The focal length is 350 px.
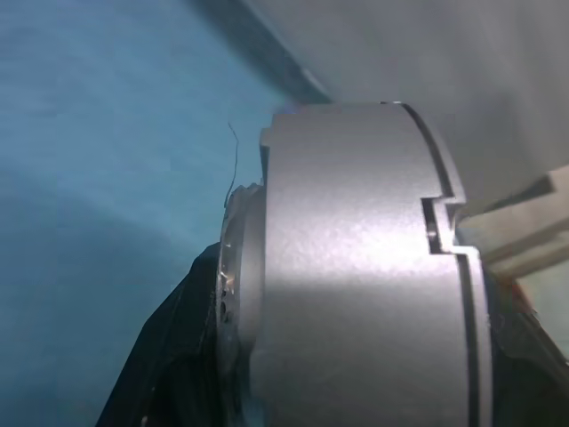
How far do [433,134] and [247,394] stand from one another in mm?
65

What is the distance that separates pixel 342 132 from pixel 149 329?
0.055 metres

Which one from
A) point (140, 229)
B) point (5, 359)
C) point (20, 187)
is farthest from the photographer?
point (140, 229)

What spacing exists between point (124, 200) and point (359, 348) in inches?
6.10

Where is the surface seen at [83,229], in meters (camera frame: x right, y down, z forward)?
(-0.088, 0.006, 0.150)

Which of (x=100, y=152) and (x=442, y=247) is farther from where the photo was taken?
(x=100, y=152)

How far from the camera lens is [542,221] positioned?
887 mm

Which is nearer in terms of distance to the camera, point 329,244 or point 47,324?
point 329,244

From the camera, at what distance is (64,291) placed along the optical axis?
0.131 m

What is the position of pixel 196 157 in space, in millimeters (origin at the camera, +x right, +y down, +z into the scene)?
(-64, -40, 246)

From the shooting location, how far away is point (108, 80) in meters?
0.216

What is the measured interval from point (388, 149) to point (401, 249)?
2.2 cm

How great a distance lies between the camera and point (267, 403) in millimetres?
58

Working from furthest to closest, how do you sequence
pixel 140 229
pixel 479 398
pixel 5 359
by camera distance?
pixel 140 229
pixel 5 359
pixel 479 398

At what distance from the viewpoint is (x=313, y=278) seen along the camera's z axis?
0.198ft

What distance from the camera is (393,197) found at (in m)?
0.066

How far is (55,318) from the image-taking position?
125mm

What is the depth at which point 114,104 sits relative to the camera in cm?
20.9

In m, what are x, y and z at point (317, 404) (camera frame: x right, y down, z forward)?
(0.005, 0.032, 0.058)

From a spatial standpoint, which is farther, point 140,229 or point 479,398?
point 140,229

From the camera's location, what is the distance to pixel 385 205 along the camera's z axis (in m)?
0.066

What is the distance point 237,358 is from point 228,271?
0.054 ft

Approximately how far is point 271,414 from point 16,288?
110mm
